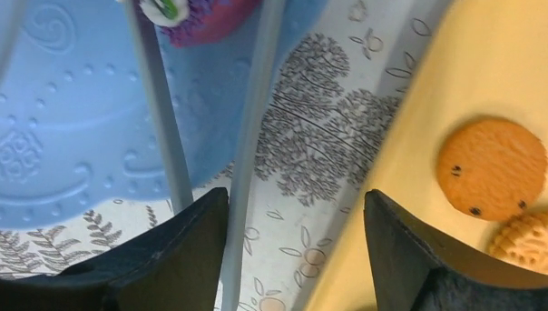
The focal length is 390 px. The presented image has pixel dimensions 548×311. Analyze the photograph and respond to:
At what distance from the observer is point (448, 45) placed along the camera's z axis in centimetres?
14.0

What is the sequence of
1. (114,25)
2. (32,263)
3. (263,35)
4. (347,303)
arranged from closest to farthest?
(263,35), (114,25), (347,303), (32,263)

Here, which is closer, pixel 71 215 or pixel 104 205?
pixel 71 215

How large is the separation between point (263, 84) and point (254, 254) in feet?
0.29

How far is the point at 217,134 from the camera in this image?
0.16m

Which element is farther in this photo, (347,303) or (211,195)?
(347,303)

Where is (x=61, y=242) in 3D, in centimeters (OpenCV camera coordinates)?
(-10.8, 4.4, 20.5)

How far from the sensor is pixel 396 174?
16.2cm

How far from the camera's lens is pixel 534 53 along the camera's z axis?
0.454 ft

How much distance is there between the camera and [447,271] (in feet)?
0.23

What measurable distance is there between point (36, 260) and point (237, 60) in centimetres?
15.4

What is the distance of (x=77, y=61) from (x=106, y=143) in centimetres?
3.6

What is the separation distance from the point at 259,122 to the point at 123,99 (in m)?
0.07

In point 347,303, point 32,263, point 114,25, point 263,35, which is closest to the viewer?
point 263,35

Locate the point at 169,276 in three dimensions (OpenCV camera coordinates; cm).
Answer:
(-2.2, 2.5, 8.4)

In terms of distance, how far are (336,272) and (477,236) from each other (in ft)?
0.21

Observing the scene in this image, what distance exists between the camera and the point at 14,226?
0.567ft

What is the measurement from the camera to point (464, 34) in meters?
0.14

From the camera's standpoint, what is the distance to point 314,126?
0.16 metres

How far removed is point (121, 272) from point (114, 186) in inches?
4.12

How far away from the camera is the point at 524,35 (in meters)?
0.14

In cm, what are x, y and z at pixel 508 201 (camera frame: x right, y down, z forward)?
(9.4, 1.8, 15.1)

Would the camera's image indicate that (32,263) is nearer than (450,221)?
No
